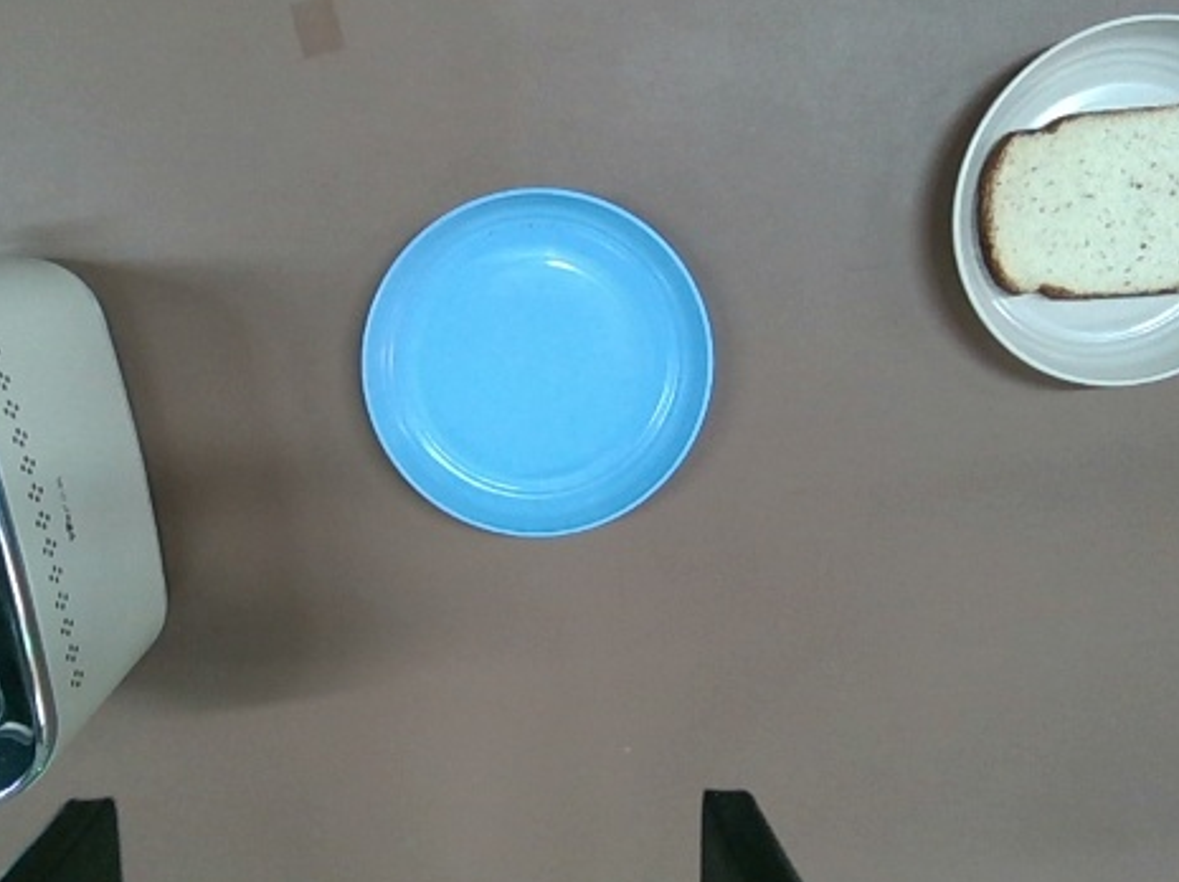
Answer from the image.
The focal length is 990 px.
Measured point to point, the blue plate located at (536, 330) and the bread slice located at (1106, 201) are 32 cm apart.
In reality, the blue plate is 20 cm wide.
